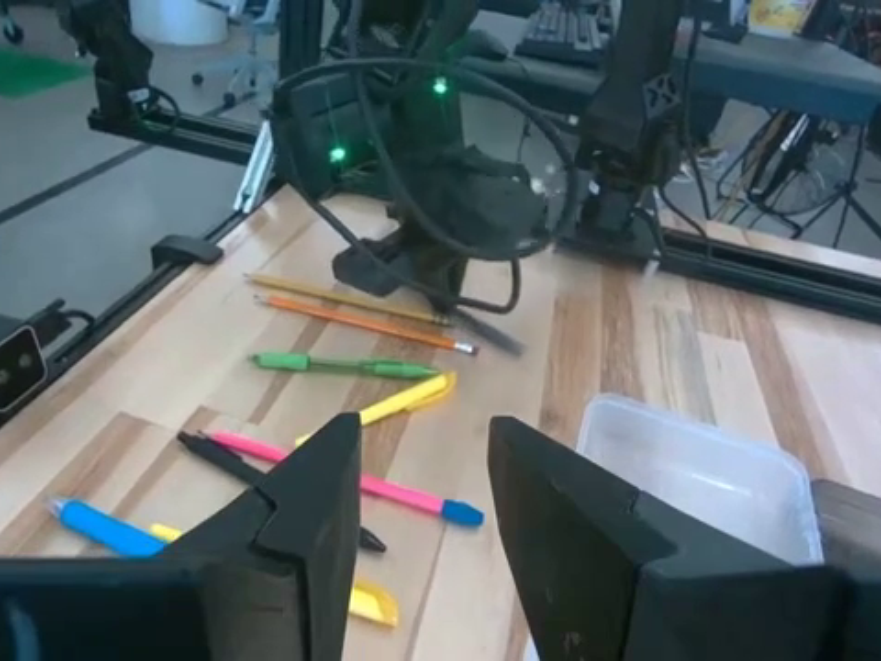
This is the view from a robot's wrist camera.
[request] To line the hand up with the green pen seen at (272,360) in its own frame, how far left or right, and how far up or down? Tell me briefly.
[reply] Move the gripper 3.3 inches left and 4.5 inches down.
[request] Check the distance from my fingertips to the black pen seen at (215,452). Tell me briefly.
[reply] 11.0 inches away.
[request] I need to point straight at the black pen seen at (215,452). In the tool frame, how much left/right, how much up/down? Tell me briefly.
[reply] You'd move 4.1 inches left and 5.5 inches down.
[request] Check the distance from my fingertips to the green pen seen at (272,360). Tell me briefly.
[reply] 13.2 inches away.
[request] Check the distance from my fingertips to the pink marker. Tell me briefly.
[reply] 10.0 inches away.
